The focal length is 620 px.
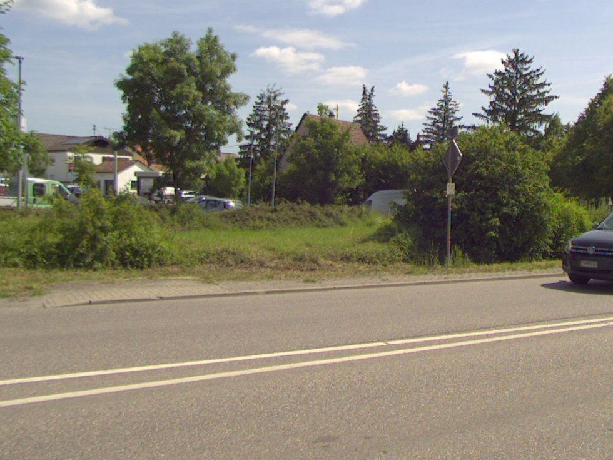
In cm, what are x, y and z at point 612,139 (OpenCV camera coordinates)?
(1621, -459, 3145)

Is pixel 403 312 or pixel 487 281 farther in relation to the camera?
pixel 487 281

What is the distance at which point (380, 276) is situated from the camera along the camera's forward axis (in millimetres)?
11667

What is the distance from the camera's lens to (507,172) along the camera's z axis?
19203 mm

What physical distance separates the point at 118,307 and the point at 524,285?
697cm

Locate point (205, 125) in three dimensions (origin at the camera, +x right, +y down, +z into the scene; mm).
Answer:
(-4124, -4148, 25548)

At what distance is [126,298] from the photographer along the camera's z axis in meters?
9.19

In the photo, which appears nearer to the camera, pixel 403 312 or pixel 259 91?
pixel 403 312

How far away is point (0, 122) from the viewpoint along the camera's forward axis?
1903 centimetres

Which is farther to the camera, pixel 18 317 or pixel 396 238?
pixel 396 238

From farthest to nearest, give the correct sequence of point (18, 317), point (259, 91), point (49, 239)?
point (259, 91), point (49, 239), point (18, 317)

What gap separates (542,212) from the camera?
783 inches

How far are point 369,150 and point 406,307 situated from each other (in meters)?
45.2

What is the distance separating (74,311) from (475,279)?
7.28m

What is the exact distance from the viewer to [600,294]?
10.2m

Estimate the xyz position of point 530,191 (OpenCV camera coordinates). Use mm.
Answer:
(7413, -1222, 19897)

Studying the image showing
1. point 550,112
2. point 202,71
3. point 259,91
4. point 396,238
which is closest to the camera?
point 396,238

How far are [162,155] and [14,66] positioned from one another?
633 centimetres

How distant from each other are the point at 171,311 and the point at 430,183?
17605 mm

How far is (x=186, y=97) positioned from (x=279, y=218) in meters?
6.69

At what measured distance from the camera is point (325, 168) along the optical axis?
125 feet

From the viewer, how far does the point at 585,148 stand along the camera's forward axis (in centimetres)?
3397

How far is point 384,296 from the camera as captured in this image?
9.70 meters
